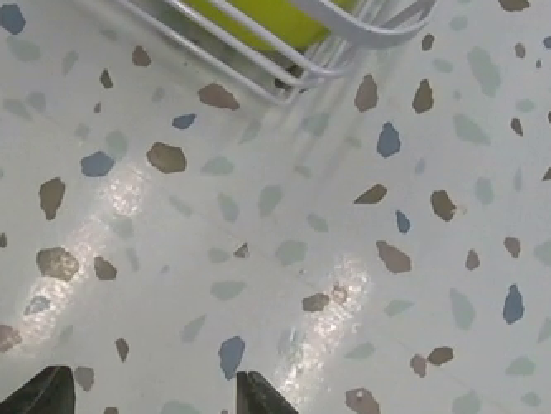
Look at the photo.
I'd like the distance from the camera to point x=177, y=204.
A. 16.2 centimetres B. 30.1 centimetres
Answer: B. 30.1 centimetres
Could you figure out which of point x=381, y=403 and point x=530, y=73 is farther away?
A. point x=381, y=403 B. point x=530, y=73
Answer: B. point x=530, y=73
need distance point x=530, y=73 to point x=177, y=204
A. 12.0 centimetres B. 36.2 centimetres C. 20.8 centimetres
Answer: C. 20.8 centimetres
From this vantage point, how far off is point x=191, y=138?
A. 304.2 centimetres B. 142.3 centimetres C. 66.5 centimetres D. 31.1 centimetres
Answer: D. 31.1 centimetres
how far away is point x=376, y=100 from the camera in this shot
A. 61.6 centimetres B. 34.5 centimetres C. 10.8 centimetres D. 19.3 centimetres
Answer: B. 34.5 centimetres
How far away does point x=498, y=254 sit from the point where this was shot?
A. 19.8 centimetres B. 34.1 centimetres
Answer: B. 34.1 centimetres
what is distance between point x=224, y=174 and point x=191, y=138
A. 3.4 centimetres B. 2.4 centimetres
Answer: B. 2.4 centimetres
